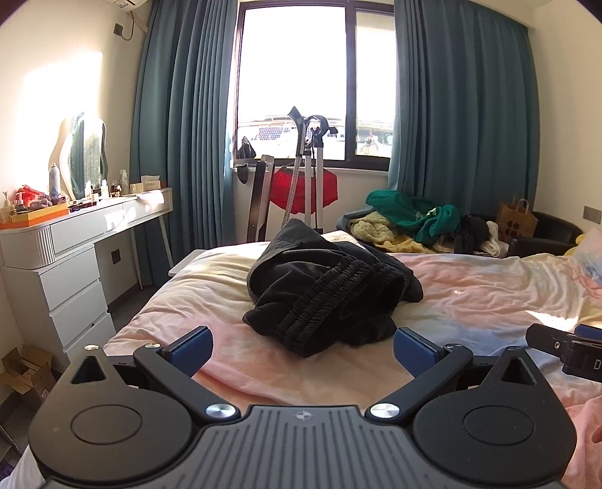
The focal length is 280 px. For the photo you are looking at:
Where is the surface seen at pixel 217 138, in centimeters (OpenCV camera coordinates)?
(-59.6, -86.0, 176.4)

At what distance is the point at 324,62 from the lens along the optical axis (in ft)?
5.65

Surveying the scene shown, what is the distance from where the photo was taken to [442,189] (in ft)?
5.72

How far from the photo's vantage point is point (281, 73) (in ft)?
5.87

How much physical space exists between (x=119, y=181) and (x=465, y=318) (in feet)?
6.57

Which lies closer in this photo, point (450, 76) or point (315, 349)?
point (315, 349)

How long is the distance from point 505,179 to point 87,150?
2.87m

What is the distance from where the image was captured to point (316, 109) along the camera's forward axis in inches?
73.73

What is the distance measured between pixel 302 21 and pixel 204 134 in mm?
1216

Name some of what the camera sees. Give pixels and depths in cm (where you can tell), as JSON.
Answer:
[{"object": "black garment", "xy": [331, 297]}, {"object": "pastel-sheeted bed", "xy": [489, 297], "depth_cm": 59.5}]

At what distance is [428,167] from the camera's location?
167.8 cm

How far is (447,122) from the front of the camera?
1571 mm

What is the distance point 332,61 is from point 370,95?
39.3 cm

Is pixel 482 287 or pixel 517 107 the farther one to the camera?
pixel 517 107

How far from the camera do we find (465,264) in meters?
0.77

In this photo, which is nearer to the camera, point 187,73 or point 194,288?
point 194,288

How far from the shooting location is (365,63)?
65.92 inches

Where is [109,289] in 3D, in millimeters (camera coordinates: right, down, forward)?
(-1378, 197, 1654)
